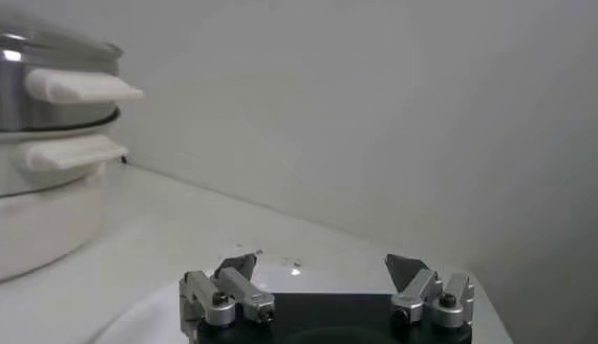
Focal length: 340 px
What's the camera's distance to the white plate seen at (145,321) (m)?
Around 0.289 metres.
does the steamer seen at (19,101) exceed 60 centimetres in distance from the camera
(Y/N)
N
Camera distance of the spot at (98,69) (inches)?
It's about 13.2 inches away.
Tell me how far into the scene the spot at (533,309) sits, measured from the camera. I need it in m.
Maybe 0.572 metres.
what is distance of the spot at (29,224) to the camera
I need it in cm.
It's 31.9 centimetres away.
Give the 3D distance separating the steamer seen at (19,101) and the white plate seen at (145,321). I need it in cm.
Approximately 20.5 centimetres.
